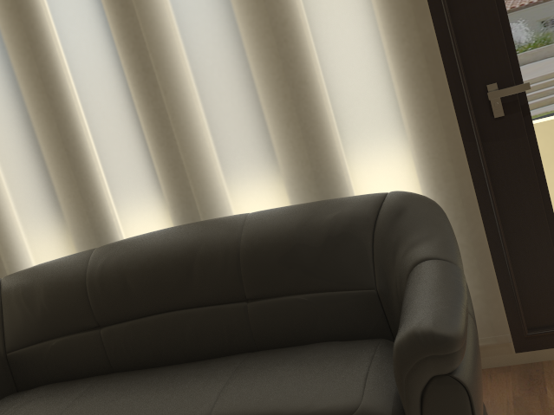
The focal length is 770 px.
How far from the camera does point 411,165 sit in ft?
10.2

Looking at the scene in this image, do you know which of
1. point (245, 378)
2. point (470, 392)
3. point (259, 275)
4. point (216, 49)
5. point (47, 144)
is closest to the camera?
point (470, 392)

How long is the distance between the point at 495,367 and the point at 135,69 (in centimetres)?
197

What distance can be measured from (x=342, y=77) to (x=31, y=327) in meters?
1.70

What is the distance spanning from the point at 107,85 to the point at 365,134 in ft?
3.78

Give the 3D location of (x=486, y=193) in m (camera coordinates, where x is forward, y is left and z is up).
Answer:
(3.09, -0.82, 0.05)

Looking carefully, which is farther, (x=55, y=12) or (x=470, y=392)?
(x=55, y=12)

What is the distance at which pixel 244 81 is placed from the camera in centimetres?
319

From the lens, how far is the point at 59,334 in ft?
10.6

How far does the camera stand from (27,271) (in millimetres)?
3418

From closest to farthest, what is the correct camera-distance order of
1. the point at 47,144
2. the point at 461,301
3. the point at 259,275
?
the point at 461,301 < the point at 259,275 < the point at 47,144

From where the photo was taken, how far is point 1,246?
3.71 metres

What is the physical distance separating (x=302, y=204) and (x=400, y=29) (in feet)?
2.53

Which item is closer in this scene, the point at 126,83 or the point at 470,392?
the point at 470,392

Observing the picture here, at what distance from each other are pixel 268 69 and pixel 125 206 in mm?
926

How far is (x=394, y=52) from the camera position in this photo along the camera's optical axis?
3013mm

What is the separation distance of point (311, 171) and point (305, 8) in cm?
66

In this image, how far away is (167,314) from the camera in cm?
308

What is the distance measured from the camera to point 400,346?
2.23 metres

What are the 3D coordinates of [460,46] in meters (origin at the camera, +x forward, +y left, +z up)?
(2.99, -0.70, 0.61)

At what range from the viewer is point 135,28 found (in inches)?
128

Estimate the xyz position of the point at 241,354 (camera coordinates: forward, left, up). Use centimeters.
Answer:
(293, 14, -56)

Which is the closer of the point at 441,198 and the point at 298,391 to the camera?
the point at 298,391
